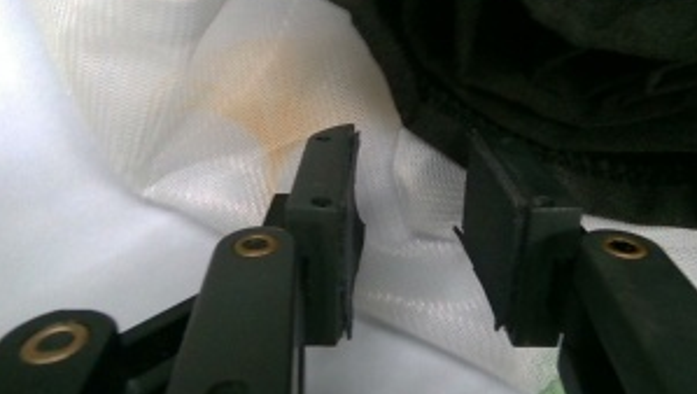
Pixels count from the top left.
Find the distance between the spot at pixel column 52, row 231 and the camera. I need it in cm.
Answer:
About 10.5 centimetres
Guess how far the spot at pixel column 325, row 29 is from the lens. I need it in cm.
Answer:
About 12.0 centimetres
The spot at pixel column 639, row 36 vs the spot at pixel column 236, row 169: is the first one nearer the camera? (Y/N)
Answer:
Y
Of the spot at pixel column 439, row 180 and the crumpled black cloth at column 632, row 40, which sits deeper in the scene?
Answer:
The spot at pixel column 439, row 180
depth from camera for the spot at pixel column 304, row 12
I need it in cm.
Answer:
About 12.0 centimetres
